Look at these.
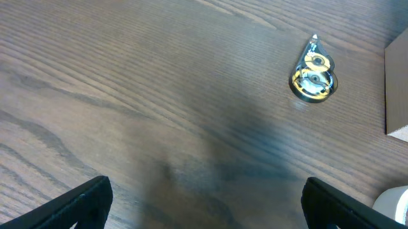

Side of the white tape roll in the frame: right.
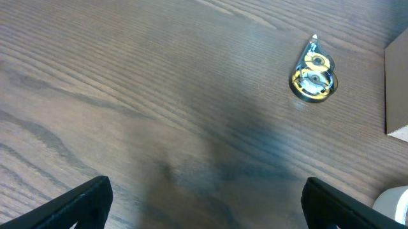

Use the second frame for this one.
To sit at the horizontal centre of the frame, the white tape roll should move left.
